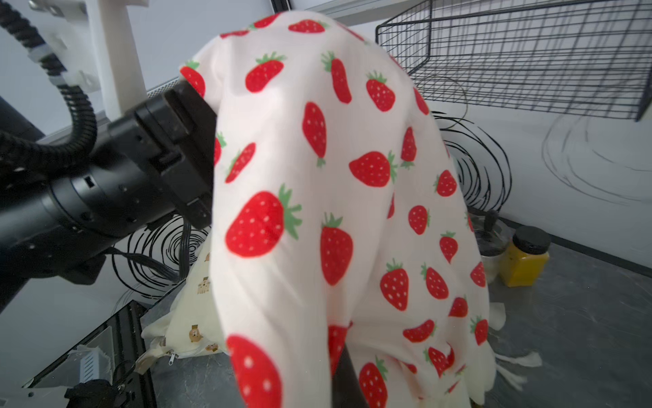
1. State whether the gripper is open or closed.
I can't tell, because the cloth hides the gripper's fingers.
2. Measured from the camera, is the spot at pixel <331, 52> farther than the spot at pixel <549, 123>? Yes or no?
no
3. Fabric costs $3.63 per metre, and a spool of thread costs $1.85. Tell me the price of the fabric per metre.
The fabric costs $3.63 per metre.
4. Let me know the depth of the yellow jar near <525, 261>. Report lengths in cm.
about 35.6 cm
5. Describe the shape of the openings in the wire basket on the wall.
Small rectangles
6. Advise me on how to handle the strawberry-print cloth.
Grip it gently by a fold and lift it slowly so it doesn't snag or pull.
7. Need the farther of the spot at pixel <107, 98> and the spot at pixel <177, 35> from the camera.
the spot at pixel <177, 35>
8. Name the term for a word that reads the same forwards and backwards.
A palindrome
